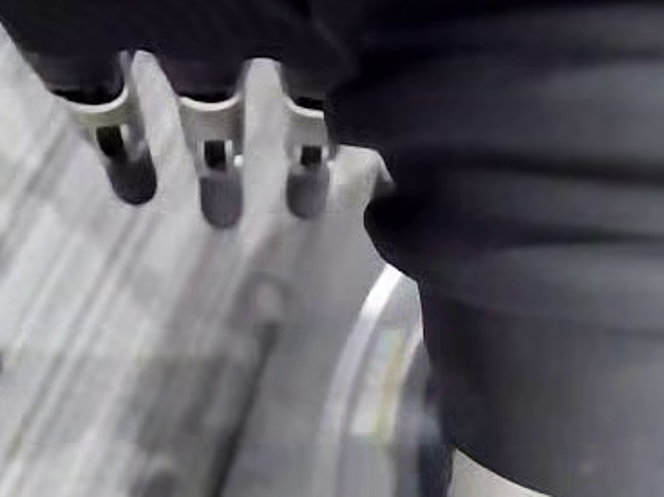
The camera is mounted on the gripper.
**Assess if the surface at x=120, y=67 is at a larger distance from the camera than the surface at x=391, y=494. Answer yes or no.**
No.

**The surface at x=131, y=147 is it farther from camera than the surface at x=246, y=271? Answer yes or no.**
No.

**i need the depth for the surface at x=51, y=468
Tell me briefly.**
The estimated depth of the surface at x=51, y=468 from the camera is 51.4 centimeters.

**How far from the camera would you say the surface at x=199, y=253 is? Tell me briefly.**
Along the camera's viewing axis, the surface at x=199, y=253 is 65.5 centimeters out.

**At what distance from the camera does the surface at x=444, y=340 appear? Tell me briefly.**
The surface at x=444, y=340 is at a depth of 6.4 centimeters.

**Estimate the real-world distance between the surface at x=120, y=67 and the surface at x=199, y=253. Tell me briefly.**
The Euclidean distance from the surface at x=120, y=67 to the surface at x=199, y=253 measures 55.3 centimeters.

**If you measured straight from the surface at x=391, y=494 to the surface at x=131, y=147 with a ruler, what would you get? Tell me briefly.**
The real-world distance between the surface at x=391, y=494 and the surface at x=131, y=147 is approximately 31.3 centimeters.

